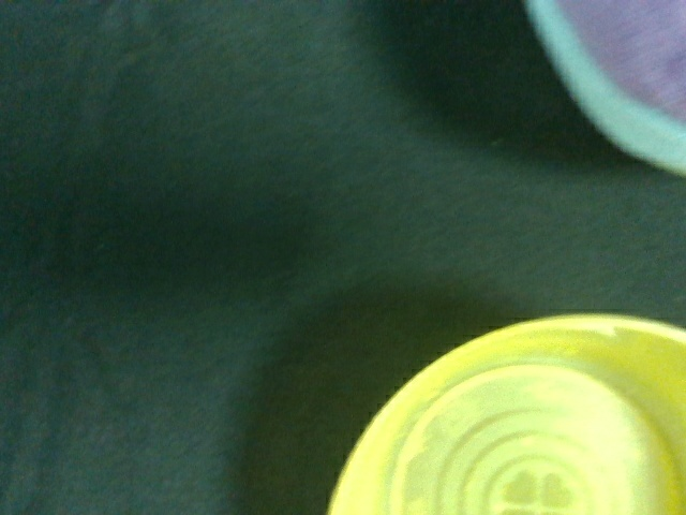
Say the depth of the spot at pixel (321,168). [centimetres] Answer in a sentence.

It's roughly 19.3 centimeters from the lens.

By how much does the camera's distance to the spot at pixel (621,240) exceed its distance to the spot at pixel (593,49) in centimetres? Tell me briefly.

Estimated 5.6 centimeters.

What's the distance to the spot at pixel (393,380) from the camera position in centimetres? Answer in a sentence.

It's 19.3 centimeters away.

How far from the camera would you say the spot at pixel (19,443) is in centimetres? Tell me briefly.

Around 19.5 centimeters.

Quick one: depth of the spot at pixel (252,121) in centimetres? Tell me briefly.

Roughly 19.3 centimeters.

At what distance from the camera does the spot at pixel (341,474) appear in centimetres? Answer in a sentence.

The depth is 19.4 centimeters.

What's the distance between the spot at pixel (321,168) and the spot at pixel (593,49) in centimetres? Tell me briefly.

Looks like 8.3 centimeters.

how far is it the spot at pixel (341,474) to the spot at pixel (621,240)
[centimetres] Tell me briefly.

Best guess: 10.7 centimeters.

